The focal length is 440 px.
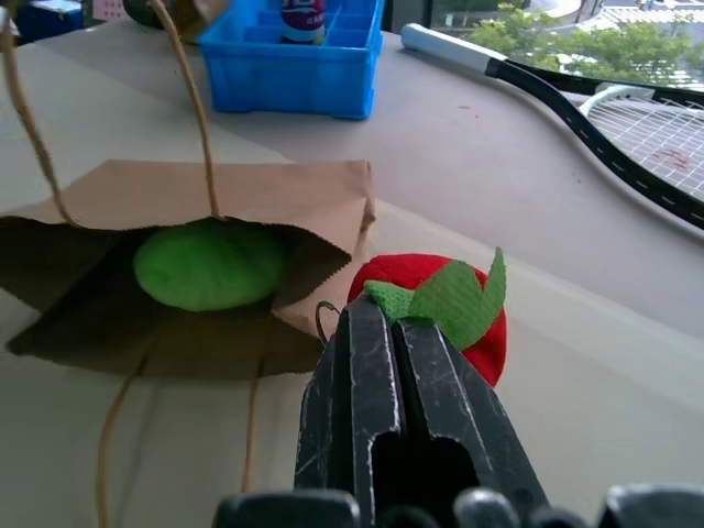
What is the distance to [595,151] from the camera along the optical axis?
0.422 metres

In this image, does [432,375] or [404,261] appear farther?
[404,261]

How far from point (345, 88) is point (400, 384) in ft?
1.435

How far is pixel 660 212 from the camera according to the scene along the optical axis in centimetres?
37.4

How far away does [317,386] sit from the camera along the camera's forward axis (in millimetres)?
69

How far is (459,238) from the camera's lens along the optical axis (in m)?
0.348

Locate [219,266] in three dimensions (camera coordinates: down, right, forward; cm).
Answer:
(0.2, -6.9, 23.5)

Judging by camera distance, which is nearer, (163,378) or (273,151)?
(163,378)

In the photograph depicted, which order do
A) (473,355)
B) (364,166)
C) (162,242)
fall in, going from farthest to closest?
(364,166) → (162,242) → (473,355)

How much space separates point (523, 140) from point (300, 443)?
1.514ft

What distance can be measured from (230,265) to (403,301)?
0.534 feet

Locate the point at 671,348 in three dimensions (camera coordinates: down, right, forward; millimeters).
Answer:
(55, 212, 280)

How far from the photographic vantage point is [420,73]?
55.5 cm

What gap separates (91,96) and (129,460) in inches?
18.14

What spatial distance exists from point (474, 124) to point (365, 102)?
0.397 ft

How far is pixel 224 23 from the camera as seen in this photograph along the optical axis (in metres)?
0.477

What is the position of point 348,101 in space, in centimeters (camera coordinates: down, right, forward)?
(-17.4, 0.1, 46.6)

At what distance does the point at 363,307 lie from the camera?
89 millimetres

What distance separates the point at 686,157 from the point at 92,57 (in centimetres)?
72.7

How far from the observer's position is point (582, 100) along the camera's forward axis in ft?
1.708

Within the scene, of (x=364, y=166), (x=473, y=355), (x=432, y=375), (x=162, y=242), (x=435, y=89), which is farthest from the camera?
(x=435, y=89)

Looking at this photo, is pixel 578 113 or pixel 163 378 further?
pixel 578 113

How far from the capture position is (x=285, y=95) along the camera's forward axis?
0.466 meters
